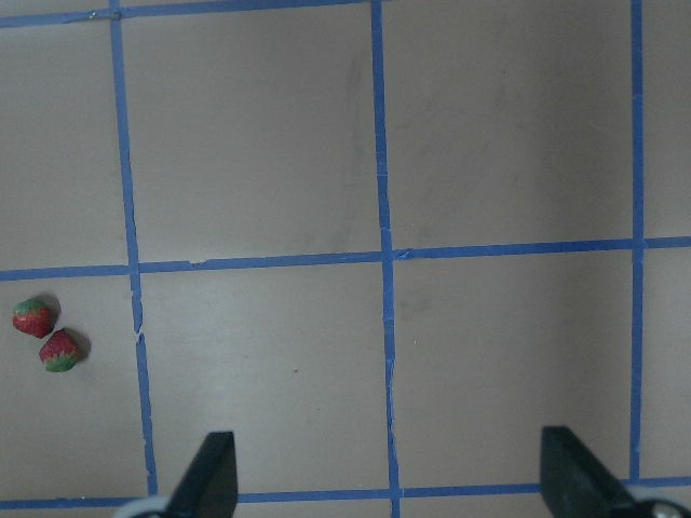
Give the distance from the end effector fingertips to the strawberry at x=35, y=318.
431 mm
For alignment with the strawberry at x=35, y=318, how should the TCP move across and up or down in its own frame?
left 306 mm, down 28 mm
